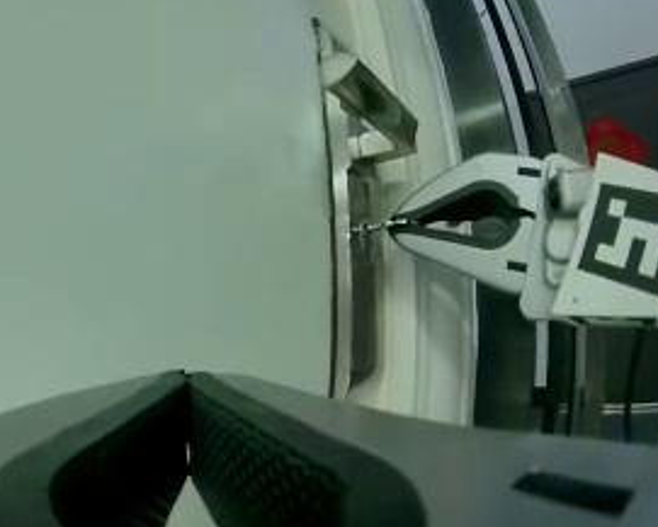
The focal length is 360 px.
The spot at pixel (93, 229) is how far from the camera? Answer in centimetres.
13.3 centimetres

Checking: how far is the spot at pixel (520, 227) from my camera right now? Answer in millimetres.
262 millimetres

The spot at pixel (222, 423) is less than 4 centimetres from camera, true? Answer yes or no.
no

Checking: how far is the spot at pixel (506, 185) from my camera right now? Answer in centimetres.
26.9 centimetres

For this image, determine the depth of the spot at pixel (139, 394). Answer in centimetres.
8.8 centimetres

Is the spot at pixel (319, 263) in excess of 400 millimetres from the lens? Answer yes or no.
no

